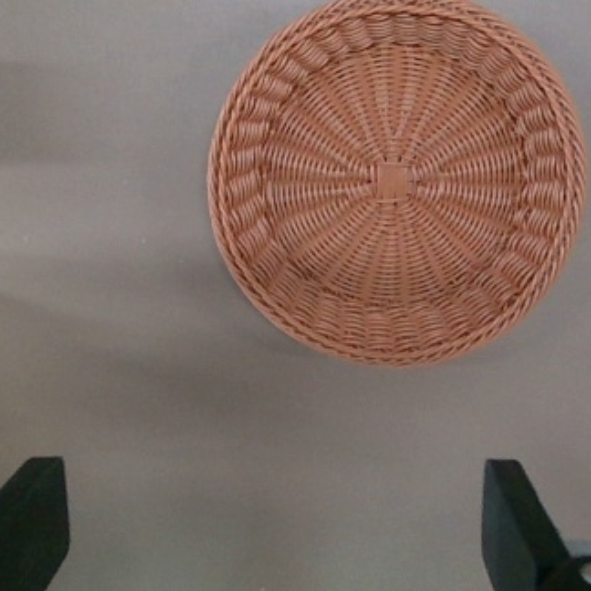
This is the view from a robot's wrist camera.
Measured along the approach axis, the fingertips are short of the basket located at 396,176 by 43.8 centimetres.
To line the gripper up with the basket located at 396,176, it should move 6.7 centimetres to the right and 3.6 centimetres up.
